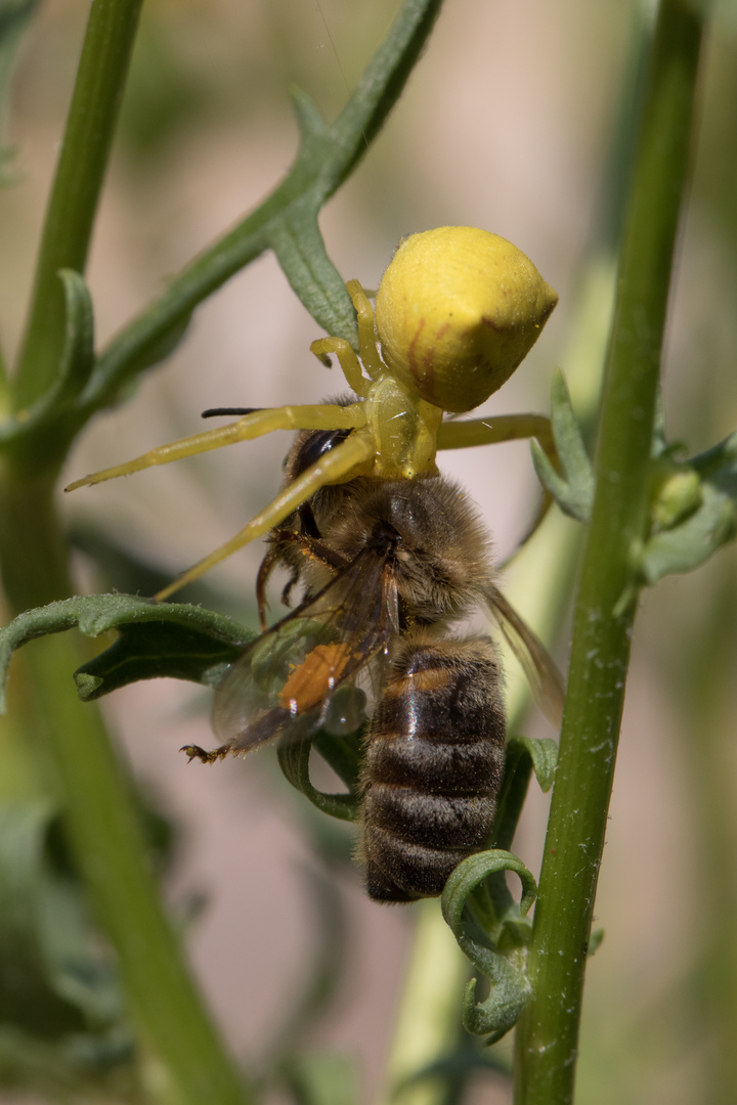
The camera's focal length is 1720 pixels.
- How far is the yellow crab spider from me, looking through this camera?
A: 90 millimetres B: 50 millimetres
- B
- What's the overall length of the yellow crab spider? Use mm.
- 14 millimetres
